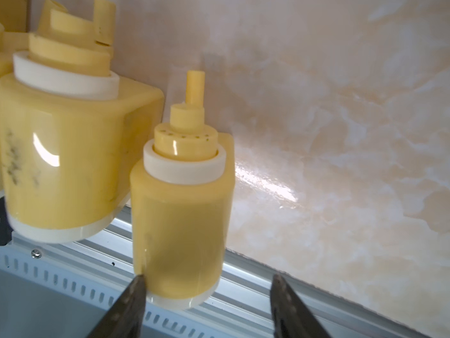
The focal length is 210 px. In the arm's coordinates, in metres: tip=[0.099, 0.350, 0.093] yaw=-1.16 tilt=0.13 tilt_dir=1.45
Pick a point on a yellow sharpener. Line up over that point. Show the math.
Yellow sharpener: pixel (180, 216)
Where the gripper would land: (210, 291)
Offset right in the image: about -0.012 m
Offset up in the image: about 0.038 m
Image right, in the arm's axes = (cos(yaw), sin(yaw)) = (cos(-1.16), sin(-1.16)) = (0.399, -0.917)
Image up, in the arm's axes = (-sin(yaw), cos(yaw)) = (0.917, 0.399)
Move = offset right * image right + offset up * image up = -0.012 * (0.399, -0.917) + 0.038 * (0.917, 0.399) = (0.030, 0.026) m
New position = tip + move = (0.099, 0.350) + (0.030, 0.026) = (0.129, 0.376) m
Distance to move = sqrt(0.030^2 + 0.026^2) = 0.040 m
Already lined up (within 0.02 m)? 0.040 >= 0.02, so no
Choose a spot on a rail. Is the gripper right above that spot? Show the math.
Rail: pixel (243, 285)
Where the gripper would land: (210, 291)
Offset right in the image: about 0.023 m
Offset up in the image: about -0.093 m, after correcting for the viewing angle (in raw pixels, the point is above the landing spot)
Image right, in the arm's axes = (cos(yaw), sin(yaw)) = (cos(-1.16), sin(-1.16)) = (0.399, -0.917)
Image up, in the arm's axes = (-sin(yaw), cos(yaw)) = (0.917, 0.399)
Move = offset right * image right + offset up * image up = 0.023 * (0.399, -0.917) + (-0.093) * (0.917, 0.399) = (-0.076, -0.058) m
New position = tip + move = (0.099, 0.350) + (-0.076, -0.058) = (0.023, 0.292) m
Distance to move = sqrt((-0.076)^2 + (-0.058)^2) = 0.096 m
Lined up (within 0.02 m)? 0.096 >= 0.02, so no
